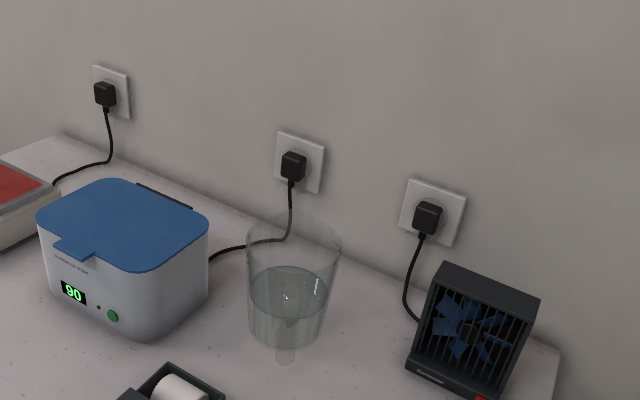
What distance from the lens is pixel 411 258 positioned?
0.823 metres

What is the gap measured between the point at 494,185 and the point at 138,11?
2.044ft

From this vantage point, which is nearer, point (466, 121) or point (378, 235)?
point (466, 121)

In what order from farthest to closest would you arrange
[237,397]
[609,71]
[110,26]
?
[110,26] > [237,397] > [609,71]

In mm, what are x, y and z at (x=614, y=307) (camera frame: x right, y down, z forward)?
(382, 139, 698)

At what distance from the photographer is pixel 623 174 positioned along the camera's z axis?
624 millimetres

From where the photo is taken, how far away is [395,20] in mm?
677

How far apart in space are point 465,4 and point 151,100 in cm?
57.1

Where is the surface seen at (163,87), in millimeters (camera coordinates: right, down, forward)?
(-269, -193, 924)

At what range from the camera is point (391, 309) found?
2.600 ft

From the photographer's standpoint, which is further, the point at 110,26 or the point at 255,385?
the point at 110,26

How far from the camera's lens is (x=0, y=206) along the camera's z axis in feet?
2.535

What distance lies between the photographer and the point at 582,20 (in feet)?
1.895

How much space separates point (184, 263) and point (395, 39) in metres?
0.390

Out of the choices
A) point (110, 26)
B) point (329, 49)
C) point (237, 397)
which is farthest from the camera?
point (110, 26)

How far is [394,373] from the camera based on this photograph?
69.3 cm

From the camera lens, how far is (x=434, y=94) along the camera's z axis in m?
0.694

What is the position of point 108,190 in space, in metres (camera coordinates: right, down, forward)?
(-0.293, -0.013, 0.746)

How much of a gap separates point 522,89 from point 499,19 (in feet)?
0.282

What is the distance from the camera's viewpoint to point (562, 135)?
25.13 inches

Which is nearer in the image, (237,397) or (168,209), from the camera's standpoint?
(237,397)

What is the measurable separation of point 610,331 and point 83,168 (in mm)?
911

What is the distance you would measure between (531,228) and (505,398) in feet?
0.720
